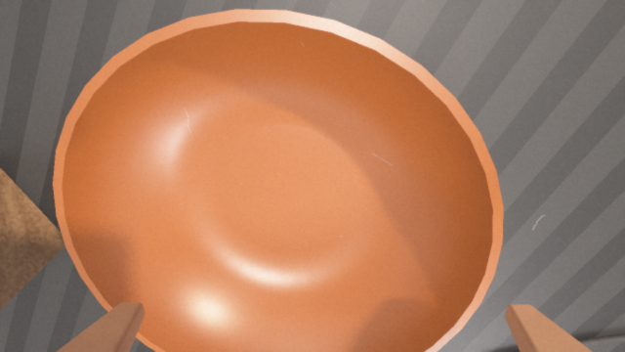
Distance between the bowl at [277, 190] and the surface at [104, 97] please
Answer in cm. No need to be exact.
7 centimeters

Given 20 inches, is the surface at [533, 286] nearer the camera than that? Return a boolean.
True

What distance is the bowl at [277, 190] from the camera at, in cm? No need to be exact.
18 centimeters

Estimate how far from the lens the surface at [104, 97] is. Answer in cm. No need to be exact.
13 centimeters

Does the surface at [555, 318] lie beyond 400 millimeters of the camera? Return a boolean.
False

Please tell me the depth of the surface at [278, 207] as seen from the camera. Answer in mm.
180 millimeters

